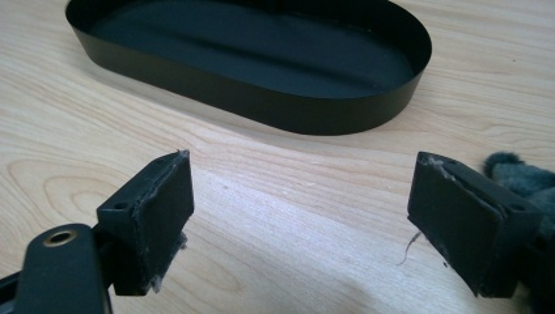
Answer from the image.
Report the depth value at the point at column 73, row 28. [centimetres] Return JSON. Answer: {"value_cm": 20.7}
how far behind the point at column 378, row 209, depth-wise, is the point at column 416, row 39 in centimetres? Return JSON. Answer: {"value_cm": 6.6}
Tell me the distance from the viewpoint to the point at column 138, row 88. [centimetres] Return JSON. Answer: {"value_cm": 20.9}
